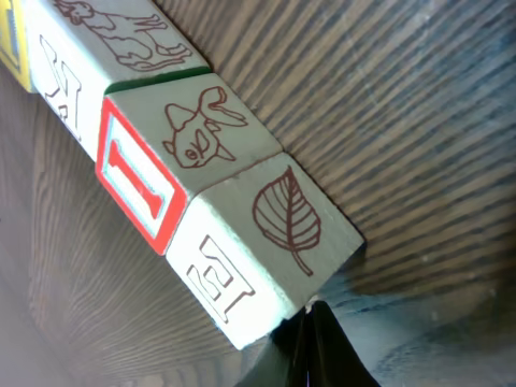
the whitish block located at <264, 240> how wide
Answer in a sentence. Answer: The span of the whitish block located at <264, 240> from edge to edge is 4.2 centimetres.
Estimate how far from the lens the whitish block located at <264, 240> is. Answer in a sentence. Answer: The whitish block located at <264, 240> lies at roughly 7.5 centimetres from the camera.
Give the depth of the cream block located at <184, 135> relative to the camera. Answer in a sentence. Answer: From the viewpoint of this photo, the cream block located at <184, 135> is 8.1 centimetres away.
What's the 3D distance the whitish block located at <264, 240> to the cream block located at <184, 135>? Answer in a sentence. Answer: The actual distance between the whitish block located at <264, 240> and the cream block located at <184, 135> is close to 3.1 centimetres.
